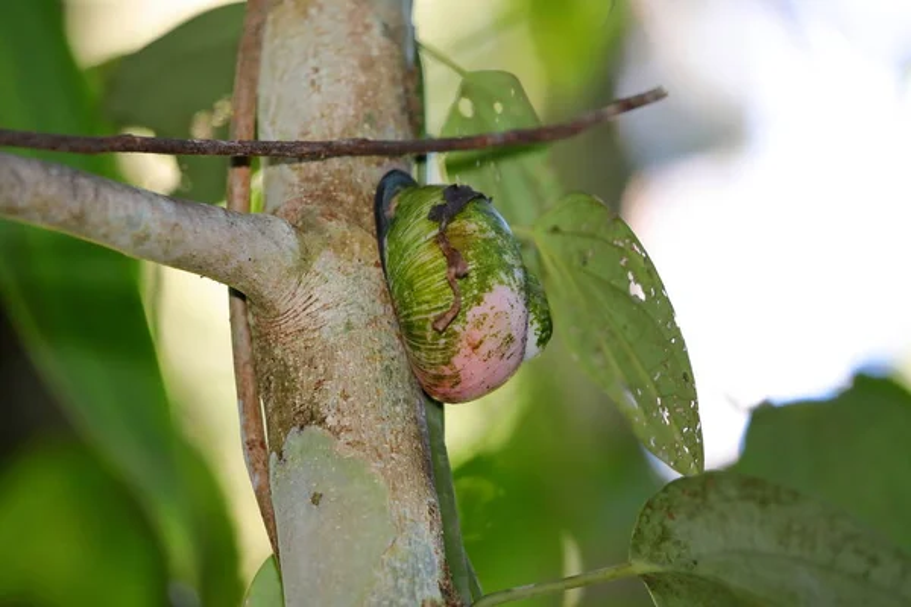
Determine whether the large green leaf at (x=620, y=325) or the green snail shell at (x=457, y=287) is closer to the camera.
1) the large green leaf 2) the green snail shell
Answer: 2
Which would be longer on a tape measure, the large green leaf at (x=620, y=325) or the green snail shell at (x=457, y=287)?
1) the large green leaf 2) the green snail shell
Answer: 1
